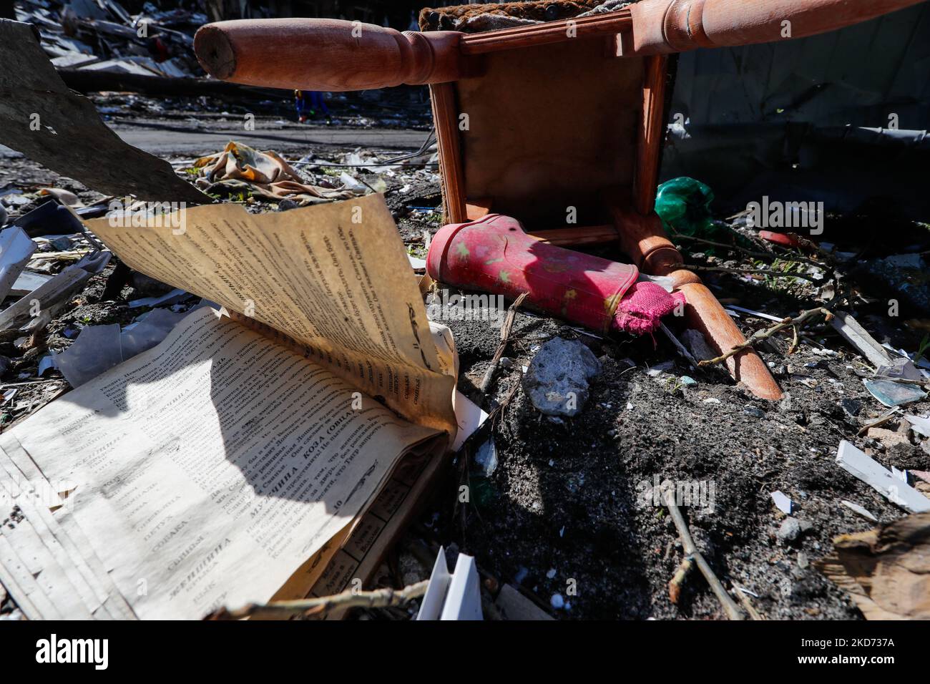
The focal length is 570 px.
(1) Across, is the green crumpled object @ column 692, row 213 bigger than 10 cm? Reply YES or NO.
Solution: NO
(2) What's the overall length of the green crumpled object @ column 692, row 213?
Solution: approximately 13.4 cm
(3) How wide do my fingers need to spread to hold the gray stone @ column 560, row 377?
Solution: approximately 5.7 cm
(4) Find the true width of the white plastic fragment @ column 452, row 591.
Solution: approximately 3.2 cm
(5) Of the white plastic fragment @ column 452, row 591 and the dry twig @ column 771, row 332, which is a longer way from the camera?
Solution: the dry twig
